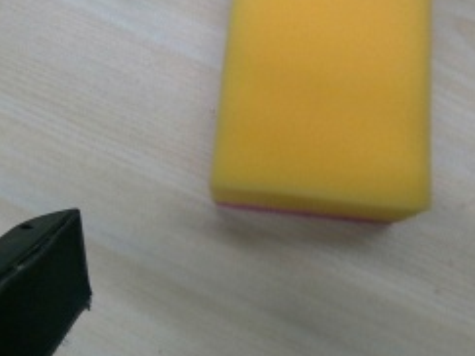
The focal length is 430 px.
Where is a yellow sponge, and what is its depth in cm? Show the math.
Position in the image: (323, 153)
Opposite edges: (222, 90), (429, 92)
Span in pixels = sqrt((429 - 222)**2 + (92 - 90)**2) = 207 px
Real span ~ 6.7 cm
Distance from the camera = focal length * real span / span in pixels = 430 * 6.7 / 207 = 13.9 cm
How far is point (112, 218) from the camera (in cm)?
15.6
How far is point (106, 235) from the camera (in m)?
0.155
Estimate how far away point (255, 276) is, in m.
0.154
